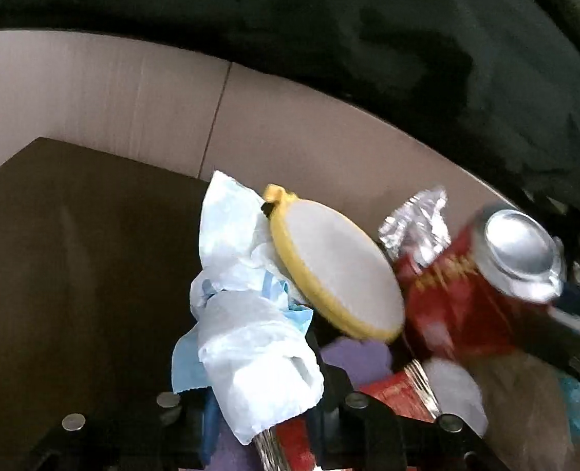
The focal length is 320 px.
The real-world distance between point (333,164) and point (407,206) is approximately 7 cm.
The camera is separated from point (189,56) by 18 cm.
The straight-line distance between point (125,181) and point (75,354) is 13 cm.
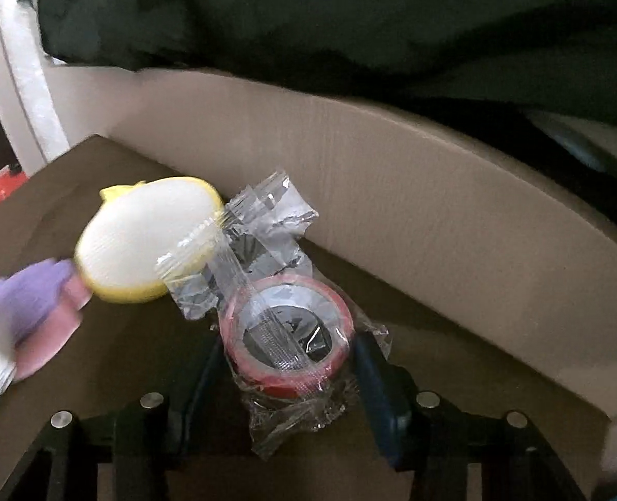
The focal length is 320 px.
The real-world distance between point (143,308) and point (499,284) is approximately 19 cm.
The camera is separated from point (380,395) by 7 cm.
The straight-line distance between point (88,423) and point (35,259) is 22 cm.
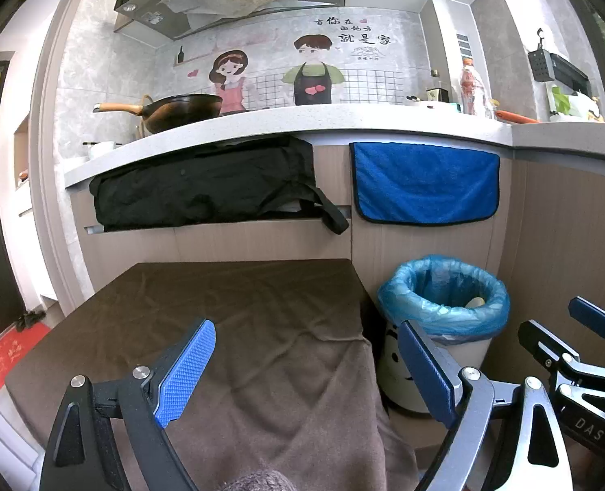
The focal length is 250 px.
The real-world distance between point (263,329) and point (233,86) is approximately 107 cm.
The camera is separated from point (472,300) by 43 cm.
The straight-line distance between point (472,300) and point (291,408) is 43 cm.
